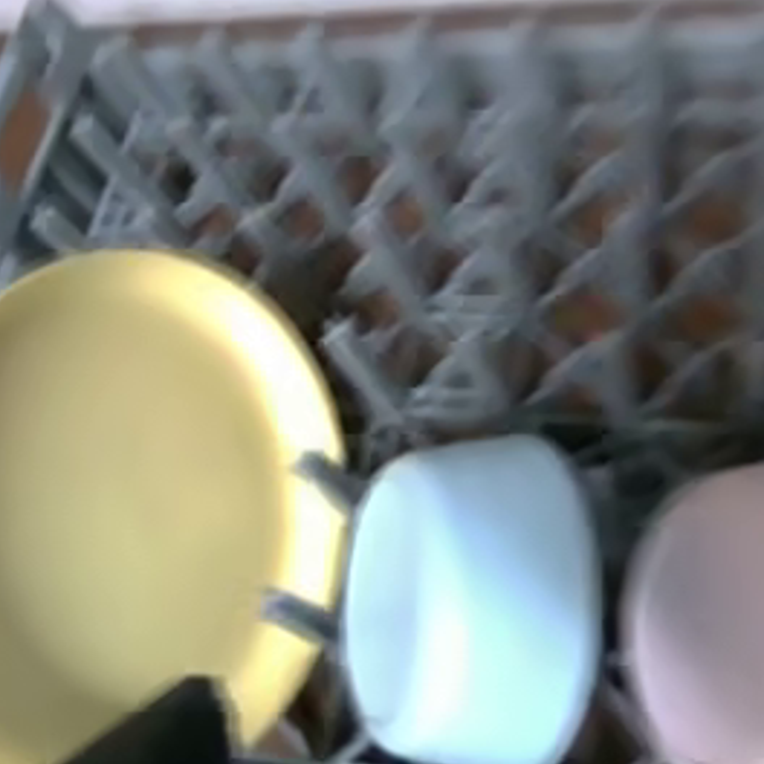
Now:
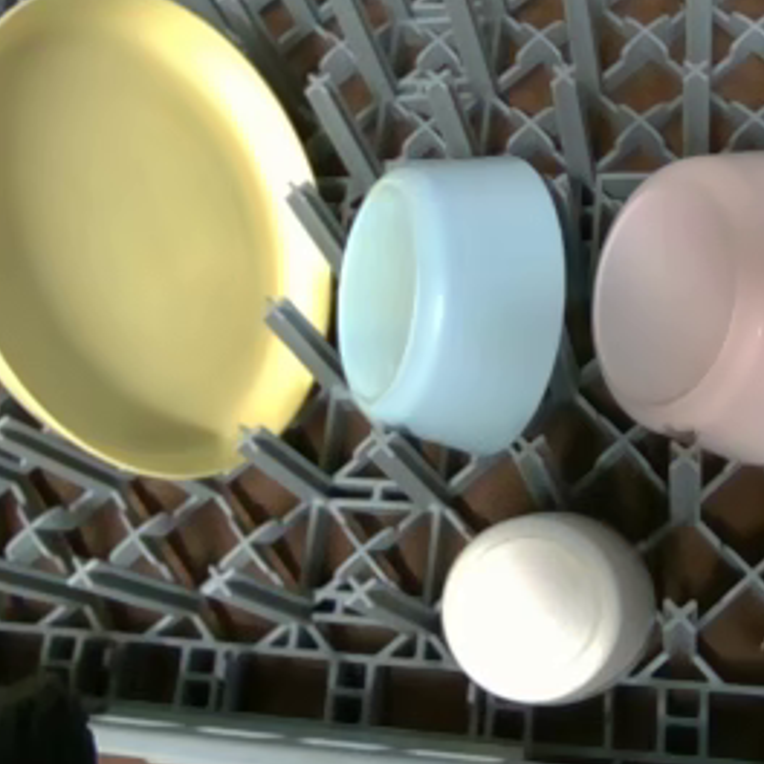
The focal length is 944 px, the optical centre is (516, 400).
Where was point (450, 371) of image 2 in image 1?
[460, 707]
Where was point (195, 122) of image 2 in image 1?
[201, 373]
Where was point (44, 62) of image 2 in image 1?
[27, 339]
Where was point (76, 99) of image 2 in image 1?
[64, 370]
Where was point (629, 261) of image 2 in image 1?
[674, 576]
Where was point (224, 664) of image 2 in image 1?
out of view
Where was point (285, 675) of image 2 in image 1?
out of view
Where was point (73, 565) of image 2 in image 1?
out of view
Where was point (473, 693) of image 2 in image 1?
out of view
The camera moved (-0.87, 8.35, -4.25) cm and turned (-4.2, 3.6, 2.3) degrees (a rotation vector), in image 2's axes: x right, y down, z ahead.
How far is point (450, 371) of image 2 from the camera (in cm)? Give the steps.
Same point in image 1: (460, 707)
Lens distortion: small
With the camera's turn undone = (460, 707) rotated by (4.2, -3.6, -2.3) degrees = (413, 637)
Shift in y = 637 - 371 = 266 px
Pixels from centre = 637 - 400 = 237 px
Depth = (focal length * move down - pixels from centre * move ahead) / shift = (944 * 8.35 - 237 * (-4.25)) / 266 = (7882.4 - (-1007.25)) / 266 = 8889.65 / 266 = 33.4 cm
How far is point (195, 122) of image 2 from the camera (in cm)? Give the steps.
Same point in image 1: (201, 373)
Lens distortion: small
With the camera's turn undone = (201, 373) rotated by (4.2, -3.6, -2.3) degrees = (130, 316)
Shift in y = 316 - 122 = 194 px
Pixels from centre = 316 - 400 = -84 px
Depth = (focal length * move down - pixels from centre * move ahead) / shift = (944 * 8.35 - (-84) * (-4.25)) / 194 = (7882.4 - 357) / 194 = 7525.4 / 194 = 38.8 cm
